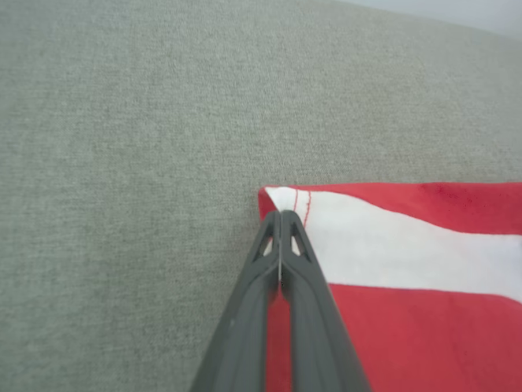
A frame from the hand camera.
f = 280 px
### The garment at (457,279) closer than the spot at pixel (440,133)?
Yes.

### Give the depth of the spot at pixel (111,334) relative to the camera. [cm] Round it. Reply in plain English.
The spot at pixel (111,334) has a depth from the camera of 10 cm.

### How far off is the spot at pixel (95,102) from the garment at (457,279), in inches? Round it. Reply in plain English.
Measured point to point, the garment at (457,279) and the spot at pixel (95,102) are 7 in apart.

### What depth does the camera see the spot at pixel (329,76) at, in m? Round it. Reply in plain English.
The estimated depth of the spot at pixel (329,76) from the camera is 0.17 m.

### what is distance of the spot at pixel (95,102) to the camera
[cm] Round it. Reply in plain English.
The spot at pixel (95,102) sits 13 cm from the camera.

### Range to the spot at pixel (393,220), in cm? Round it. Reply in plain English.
In camera coordinates, the spot at pixel (393,220) has a depth of 13 cm.

